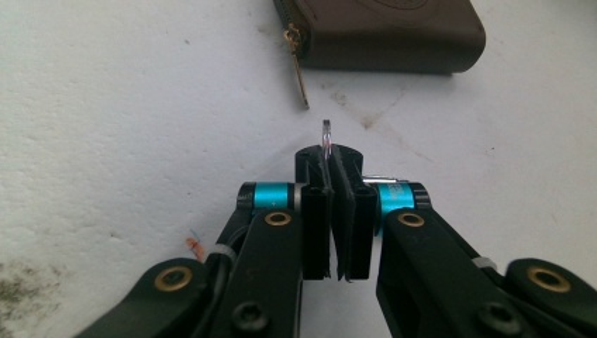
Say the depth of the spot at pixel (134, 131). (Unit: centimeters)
The spot at pixel (134, 131) sits 11.0 centimeters from the camera.

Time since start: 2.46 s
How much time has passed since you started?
2.46 s have passed since I started.

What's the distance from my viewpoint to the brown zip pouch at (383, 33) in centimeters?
From where the picture was taken, the brown zip pouch at (383, 33) is about 13.6 centimeters away.

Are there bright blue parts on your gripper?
Yes, there are.

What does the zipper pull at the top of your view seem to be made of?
Metal

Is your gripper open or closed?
My gripper is nearly closed, with only a narrow gap between its fingers.

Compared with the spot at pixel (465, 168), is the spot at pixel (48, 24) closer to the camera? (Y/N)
Y

